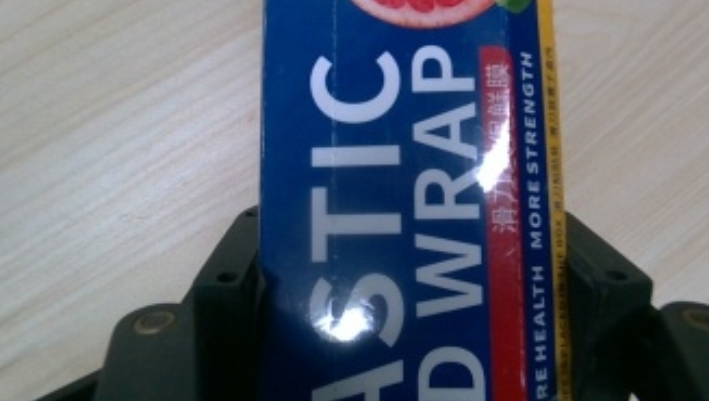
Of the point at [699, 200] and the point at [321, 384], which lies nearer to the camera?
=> point at [321, 384]
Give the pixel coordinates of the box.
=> [406, 215]
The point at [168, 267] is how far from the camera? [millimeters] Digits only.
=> 174
